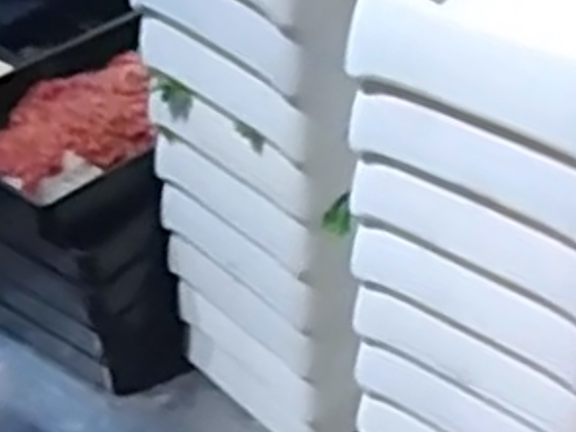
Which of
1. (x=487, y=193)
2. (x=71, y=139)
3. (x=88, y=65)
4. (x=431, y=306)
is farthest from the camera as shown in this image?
(x=88, y=65)

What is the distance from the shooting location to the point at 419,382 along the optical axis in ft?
1.787

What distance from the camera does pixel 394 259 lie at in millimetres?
505

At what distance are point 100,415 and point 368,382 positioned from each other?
0.684ft

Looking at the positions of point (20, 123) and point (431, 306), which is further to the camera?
point (20, 123)

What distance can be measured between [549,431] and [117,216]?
0.272m

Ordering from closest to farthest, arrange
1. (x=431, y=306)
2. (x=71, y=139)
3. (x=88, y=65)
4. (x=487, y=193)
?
(x=487, y=193)
(x=431, y=306)
(x=71, y=139)
(x=88, y=65)

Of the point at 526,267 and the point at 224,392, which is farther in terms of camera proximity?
the point at 224,392

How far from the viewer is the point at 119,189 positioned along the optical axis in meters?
0.642

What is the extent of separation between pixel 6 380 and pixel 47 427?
47 mm

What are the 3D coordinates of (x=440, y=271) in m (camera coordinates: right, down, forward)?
(0.064, 0.023, 0.492)

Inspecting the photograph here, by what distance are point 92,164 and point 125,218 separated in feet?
0.125

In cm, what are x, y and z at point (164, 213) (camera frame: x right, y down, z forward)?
(-7.1, -0.2, 66.9)

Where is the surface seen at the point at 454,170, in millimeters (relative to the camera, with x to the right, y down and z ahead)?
(64, -18, 450)

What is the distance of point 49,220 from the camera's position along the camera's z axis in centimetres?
62.5

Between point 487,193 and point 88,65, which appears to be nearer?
point 487,193

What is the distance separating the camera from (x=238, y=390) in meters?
0.696

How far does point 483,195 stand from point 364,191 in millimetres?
62

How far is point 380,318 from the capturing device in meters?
0.536

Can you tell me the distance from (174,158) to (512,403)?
0.230 m

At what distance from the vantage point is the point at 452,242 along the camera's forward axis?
46.6cm

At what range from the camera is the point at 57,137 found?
0.665m

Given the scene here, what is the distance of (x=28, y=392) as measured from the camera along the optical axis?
0.710m
